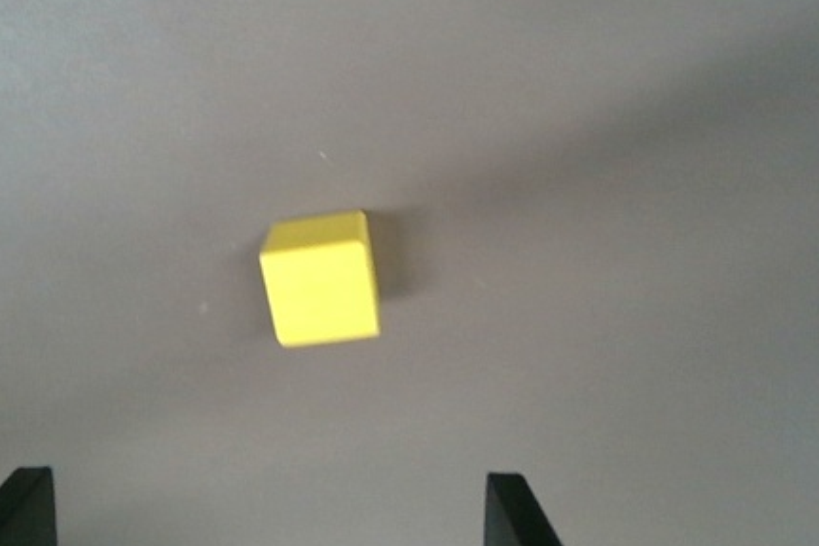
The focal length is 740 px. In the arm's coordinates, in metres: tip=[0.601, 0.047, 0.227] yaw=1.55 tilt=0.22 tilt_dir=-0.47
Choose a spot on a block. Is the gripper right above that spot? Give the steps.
Block: pixel (323, 281)
Where the gripper would land: (342, 202)
Error right in the image ≈ -0.006 m
Error up in the image ≈ -0.025 m
Image right, in the arm's axes = (cos(yaw), sin(yaw)) = (cos(1.55), sin(1.55)) = (0.021, 1.000)
Image up, in the arm's axes = (-sin(yaw), cos(yaw)) = (-1.000, 0.021)
Move = error right × image right + error up × image up = -0.006 × (0.021, 1.000) + (-0.025) × (-1.000, 0.021) = (0.025, -0.007) m
New position = tip + move = (0.601, 0.047) + (0.025, -0.007) = (0.626, 0.040) m
Length of the move = √(0.025² + (-0.007)²) = 0.026 m
Lined up (within 0.02 m)? 0.026 ≥ 0.02, so no
